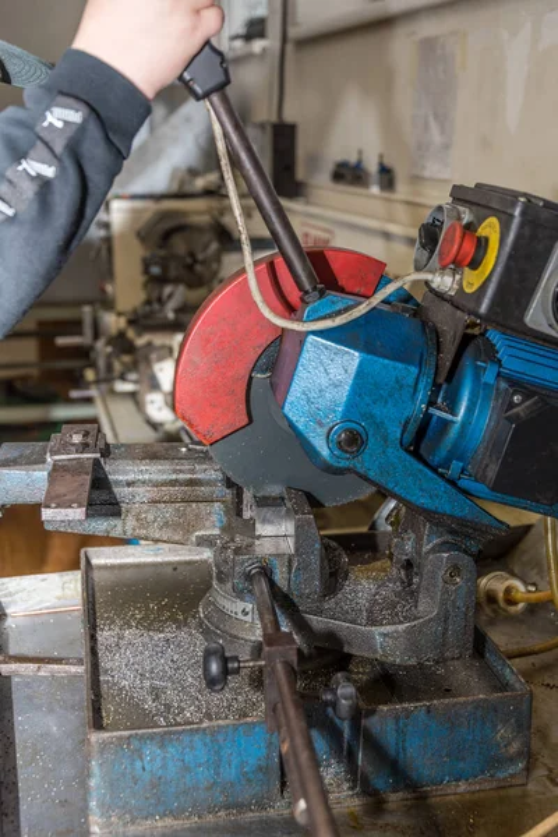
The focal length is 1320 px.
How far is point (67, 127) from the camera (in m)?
1.306
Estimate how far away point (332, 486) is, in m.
1.627
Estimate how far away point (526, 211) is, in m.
1.353
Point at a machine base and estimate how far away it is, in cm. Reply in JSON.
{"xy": [230, 735], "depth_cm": 146.1}
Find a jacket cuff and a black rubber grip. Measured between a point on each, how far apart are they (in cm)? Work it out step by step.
Jacket cuff: pixel (102, 95), depth ≈ 132.5 cm
Black rubber grip: pixel (207, 73), depth ≈ 139.1 cm
Gap across the image ≈ 10.9 cm
Depth gap = 139.1 - 132.5 = 6.6 cm
Total distance = sqrt(gap across the image^2 + depth gap^2) = sqrt(10.9^2 + 6.6^2) = 12.7 cm
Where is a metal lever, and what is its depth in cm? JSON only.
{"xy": [250, 163], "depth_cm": 141.7}
